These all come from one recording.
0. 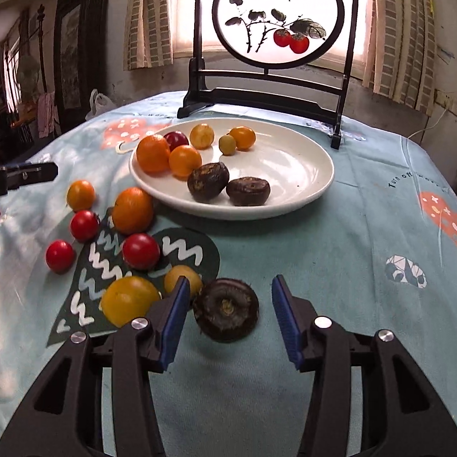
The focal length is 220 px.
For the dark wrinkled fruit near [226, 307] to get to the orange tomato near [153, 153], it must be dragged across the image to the left.
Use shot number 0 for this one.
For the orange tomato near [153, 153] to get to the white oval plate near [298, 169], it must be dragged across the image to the right.
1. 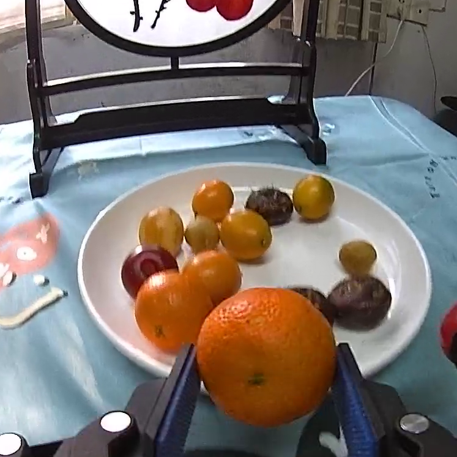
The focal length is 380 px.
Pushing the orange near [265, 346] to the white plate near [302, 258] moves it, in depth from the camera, farther
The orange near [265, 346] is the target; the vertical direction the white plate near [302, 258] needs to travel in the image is down.
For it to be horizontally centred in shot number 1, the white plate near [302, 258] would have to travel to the left.
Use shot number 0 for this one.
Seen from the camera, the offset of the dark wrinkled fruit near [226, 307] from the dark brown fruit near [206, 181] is 0.021 m to the right, 0.095 m down and 0.074 m back.
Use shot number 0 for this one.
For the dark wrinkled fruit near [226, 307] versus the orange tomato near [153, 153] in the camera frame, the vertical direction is down.
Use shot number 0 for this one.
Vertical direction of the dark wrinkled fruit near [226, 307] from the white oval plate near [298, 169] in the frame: down
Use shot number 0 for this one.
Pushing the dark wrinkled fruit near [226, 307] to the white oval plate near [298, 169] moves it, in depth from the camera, farther
